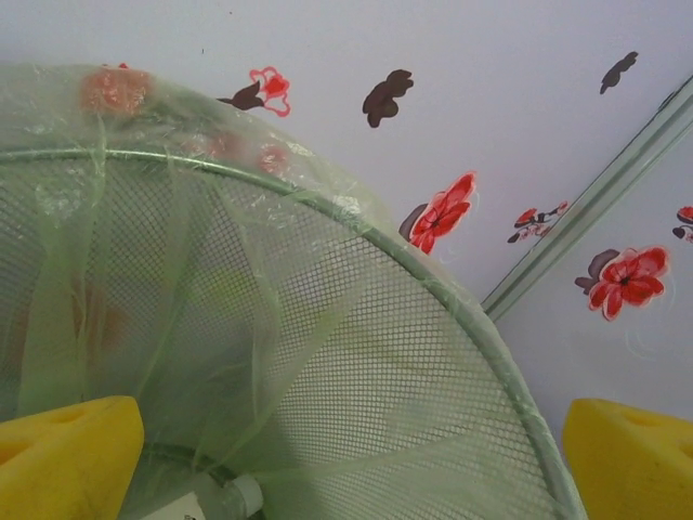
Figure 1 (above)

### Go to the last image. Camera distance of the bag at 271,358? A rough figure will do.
About 0.28 m.

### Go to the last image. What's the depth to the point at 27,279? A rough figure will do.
About 0.19 m.

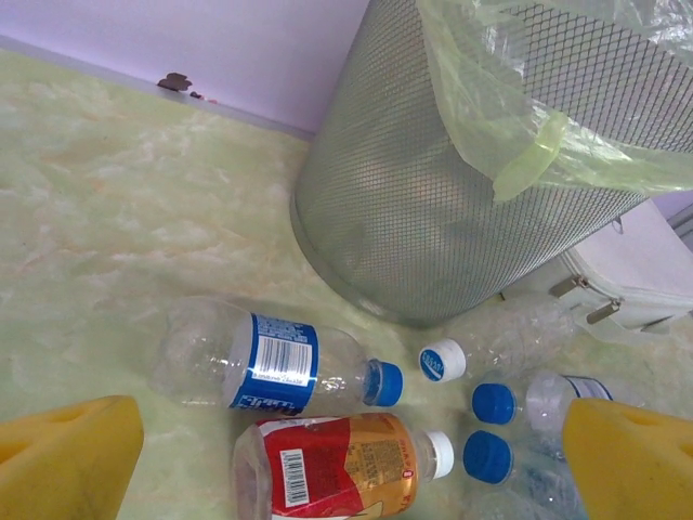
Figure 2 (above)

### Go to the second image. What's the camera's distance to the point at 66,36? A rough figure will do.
About 0.38 m.

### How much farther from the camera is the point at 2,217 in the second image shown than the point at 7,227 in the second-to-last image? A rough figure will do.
0.10 m.

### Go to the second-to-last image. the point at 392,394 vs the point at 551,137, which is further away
The point at 551,137.

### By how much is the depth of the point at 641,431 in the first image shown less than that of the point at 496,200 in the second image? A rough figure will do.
0.15 m.

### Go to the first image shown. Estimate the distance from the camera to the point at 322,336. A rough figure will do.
About 0.26 m.

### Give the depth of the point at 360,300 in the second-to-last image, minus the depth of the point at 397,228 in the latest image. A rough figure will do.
-0.04 m.

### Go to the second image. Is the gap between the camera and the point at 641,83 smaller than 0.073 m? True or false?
False.

